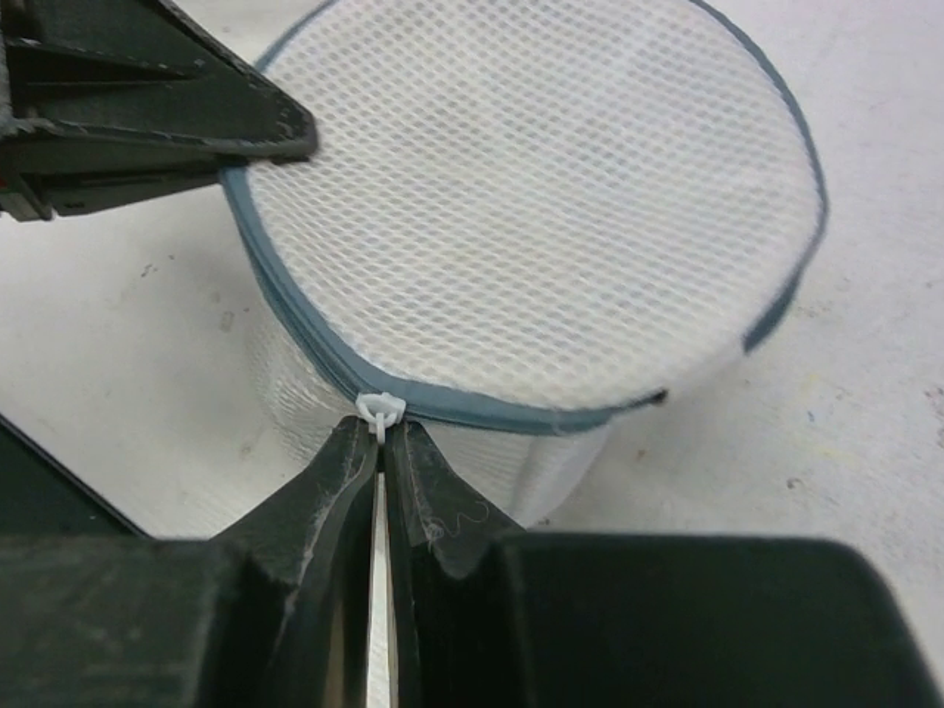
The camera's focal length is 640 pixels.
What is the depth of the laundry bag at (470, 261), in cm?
15.8
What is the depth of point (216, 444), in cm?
31.8
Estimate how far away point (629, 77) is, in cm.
17.8
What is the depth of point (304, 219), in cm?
17.1
